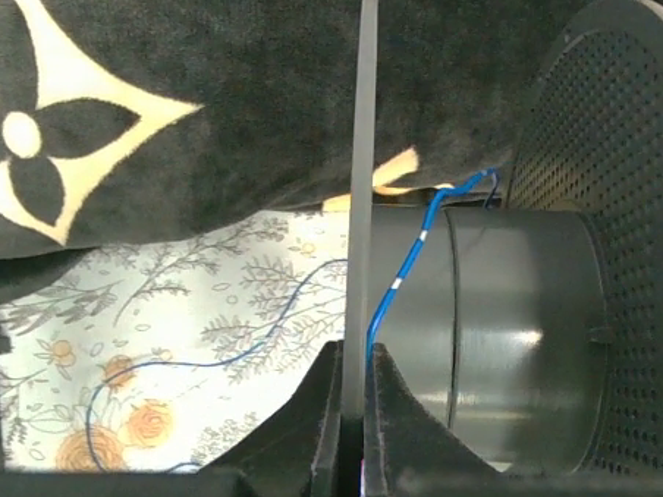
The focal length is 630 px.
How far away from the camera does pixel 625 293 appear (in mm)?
141

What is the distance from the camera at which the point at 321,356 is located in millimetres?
134

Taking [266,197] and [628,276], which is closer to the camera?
[628,276]

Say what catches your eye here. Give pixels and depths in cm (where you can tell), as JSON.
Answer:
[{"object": "blue cable", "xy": [407, 263]}, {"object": "black spool", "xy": [512, 321], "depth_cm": 15.3}]

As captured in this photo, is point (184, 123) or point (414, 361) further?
point (184, 123)

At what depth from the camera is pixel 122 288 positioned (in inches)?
16.43

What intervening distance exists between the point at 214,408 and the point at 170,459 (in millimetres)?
40

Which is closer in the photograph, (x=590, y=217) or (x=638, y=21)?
(x=638, y=21)

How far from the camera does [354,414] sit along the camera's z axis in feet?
0.331

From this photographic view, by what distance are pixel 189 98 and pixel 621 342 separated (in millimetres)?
222

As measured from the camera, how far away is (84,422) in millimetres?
392

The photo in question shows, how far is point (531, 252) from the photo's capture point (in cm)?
16.2

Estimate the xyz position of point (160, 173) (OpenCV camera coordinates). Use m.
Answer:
(-0.087, -0.038, 0.329)

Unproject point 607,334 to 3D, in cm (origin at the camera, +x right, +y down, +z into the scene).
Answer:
(6.6, 2.1, 14.6)

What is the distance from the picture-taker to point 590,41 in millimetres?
171

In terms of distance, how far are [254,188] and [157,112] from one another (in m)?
0.069

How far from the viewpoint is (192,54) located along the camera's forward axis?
285 millimetres

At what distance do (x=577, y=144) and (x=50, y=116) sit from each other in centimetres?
23.6
